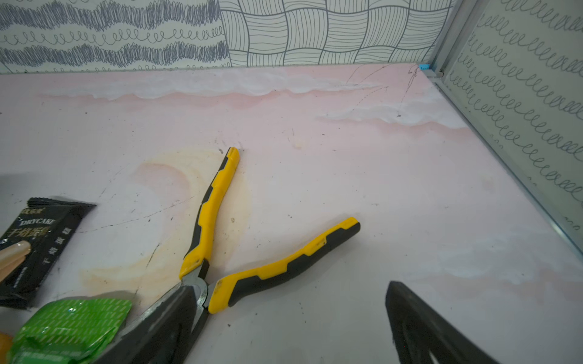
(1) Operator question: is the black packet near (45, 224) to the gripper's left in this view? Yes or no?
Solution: yes
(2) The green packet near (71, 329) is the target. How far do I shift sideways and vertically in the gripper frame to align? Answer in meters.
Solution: left 0.143 m; down 0.055 m
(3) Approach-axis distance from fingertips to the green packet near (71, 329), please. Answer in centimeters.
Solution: approx. 1.5 cm
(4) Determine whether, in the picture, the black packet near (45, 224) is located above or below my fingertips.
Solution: above
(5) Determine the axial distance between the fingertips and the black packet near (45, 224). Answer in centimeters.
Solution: approx. 7.1 cm
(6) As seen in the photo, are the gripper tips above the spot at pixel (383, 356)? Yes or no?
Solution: yes
